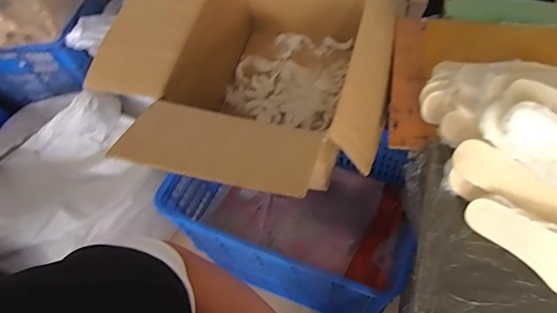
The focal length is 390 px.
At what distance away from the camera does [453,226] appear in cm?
61.8

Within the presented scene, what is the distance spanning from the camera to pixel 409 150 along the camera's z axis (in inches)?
28.85

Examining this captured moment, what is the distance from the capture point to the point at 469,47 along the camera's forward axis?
2.783ft

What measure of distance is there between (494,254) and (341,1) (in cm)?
71.3

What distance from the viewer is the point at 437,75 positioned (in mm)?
754

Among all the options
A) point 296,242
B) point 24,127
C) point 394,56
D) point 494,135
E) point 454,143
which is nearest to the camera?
point 494,135

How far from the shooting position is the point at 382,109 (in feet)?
2.57

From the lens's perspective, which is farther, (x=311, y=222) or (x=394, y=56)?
(x=311, y=222)

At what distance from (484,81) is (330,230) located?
628 millimetres

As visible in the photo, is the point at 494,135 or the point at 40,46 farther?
the point at 40,46

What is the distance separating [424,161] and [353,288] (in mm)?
329

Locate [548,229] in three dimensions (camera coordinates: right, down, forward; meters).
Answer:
(0.407, 0.110, 0.528)

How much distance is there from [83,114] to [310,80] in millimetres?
679

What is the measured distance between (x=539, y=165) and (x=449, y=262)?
0.675 ft

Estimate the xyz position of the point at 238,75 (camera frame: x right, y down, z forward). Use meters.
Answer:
(-0.099, -0.209, 1.055)

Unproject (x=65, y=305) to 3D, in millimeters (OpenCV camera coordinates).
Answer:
(-128, 92, 250)

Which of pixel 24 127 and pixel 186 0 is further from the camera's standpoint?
pixel 24 127

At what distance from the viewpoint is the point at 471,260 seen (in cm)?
59.2

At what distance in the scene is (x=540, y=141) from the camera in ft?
1.74

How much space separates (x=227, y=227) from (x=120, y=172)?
39.2 centimetres

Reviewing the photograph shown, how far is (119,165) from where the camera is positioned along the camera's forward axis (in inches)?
50.26

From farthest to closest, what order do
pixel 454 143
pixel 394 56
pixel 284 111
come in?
pixel 284 111, pixel 394 56, pixel 454 143

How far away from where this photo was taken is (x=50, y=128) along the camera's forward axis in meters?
1.23
